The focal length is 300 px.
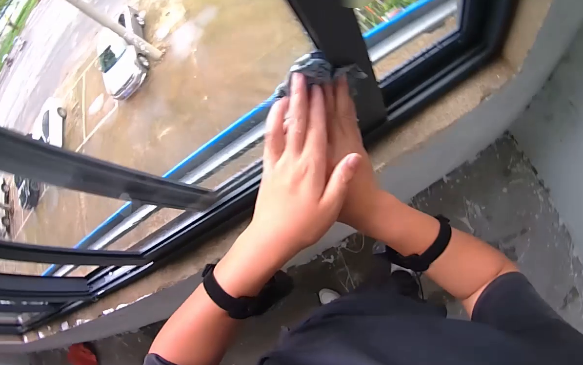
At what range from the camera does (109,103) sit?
8.18m

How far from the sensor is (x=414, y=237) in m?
0.35

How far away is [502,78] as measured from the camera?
1.481 ft

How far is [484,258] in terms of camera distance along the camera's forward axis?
346mm

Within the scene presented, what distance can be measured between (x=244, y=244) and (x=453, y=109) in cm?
42.9

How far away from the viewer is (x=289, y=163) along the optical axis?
302 mm

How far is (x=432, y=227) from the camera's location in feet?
1.17

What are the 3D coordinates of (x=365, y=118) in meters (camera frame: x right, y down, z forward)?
(0.123, -0.103, 0.482)

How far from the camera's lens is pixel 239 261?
0.31 m

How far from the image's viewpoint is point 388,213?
0.35m

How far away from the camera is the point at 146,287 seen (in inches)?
27.59

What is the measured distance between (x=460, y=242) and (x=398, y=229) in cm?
10.1

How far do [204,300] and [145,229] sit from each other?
1.714 feet

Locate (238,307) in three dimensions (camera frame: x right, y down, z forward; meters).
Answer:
(-0.057, 0.137, 0.307)

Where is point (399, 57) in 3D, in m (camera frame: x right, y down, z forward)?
(0.220, -0.246, 0.543)
